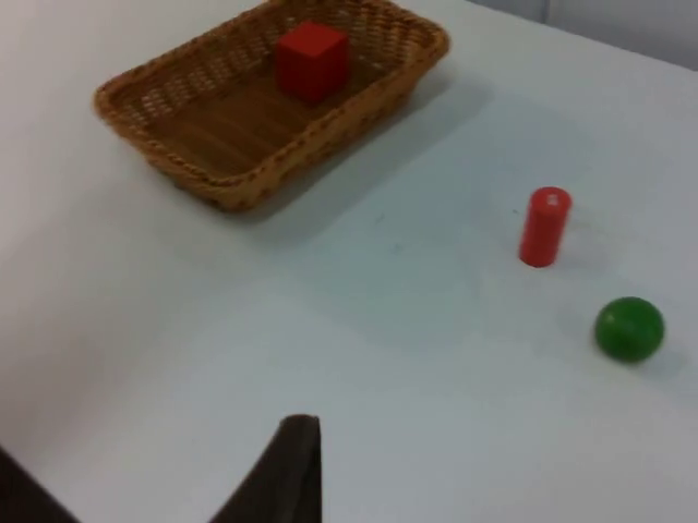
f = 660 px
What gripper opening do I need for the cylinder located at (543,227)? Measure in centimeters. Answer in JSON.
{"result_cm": 2.7}

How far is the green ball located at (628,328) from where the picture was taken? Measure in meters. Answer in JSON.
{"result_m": 0.427}

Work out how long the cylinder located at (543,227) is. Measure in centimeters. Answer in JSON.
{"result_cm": 6.4}

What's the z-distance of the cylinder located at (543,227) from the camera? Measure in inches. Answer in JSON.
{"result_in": 18.7}

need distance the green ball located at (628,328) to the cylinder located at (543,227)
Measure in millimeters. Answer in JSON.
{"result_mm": 92}

